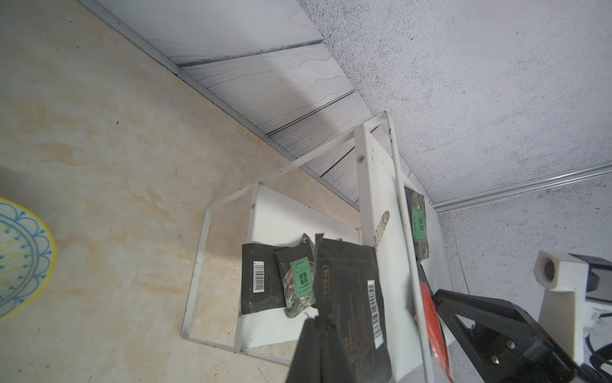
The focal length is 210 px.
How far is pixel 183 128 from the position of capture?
405 millimetres

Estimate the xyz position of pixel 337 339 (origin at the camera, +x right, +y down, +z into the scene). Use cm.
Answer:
(0.8, 4.5, 7.5)

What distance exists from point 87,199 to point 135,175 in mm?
64

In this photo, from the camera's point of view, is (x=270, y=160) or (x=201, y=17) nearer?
(x=201, y=17)

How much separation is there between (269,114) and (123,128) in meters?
0.28

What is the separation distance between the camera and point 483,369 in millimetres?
209

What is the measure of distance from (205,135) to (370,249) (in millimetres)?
415

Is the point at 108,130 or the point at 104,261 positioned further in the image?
the point at 108,130

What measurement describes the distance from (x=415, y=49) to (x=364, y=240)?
0.39 meters

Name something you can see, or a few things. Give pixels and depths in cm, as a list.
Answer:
- black barcode tea bag (351, 292): 12.8 cm

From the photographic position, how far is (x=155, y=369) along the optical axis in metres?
0.30

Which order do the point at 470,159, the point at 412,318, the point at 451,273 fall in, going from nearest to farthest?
1. the point at 412,318
2. the point at 470,159
3. the point at 451,273

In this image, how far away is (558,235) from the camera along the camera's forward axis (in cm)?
65.3

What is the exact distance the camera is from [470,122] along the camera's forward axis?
53.4 centimetres

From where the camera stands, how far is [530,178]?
0.70 meters

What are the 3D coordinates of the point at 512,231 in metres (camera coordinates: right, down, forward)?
(0.673, 0.090, 0.727)

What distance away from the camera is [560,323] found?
0.19 metres

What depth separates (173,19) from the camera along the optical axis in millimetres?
339
